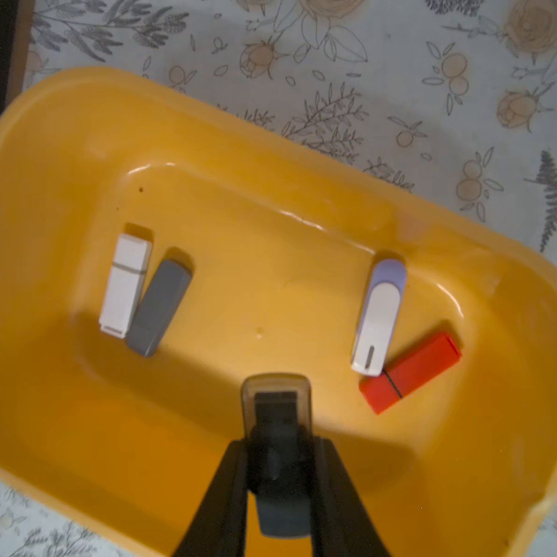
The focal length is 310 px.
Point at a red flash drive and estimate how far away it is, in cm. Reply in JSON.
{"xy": [384, 389], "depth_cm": 17.1}
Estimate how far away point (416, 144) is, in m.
0.170
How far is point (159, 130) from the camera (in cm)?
15.8
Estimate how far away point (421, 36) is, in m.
0.167
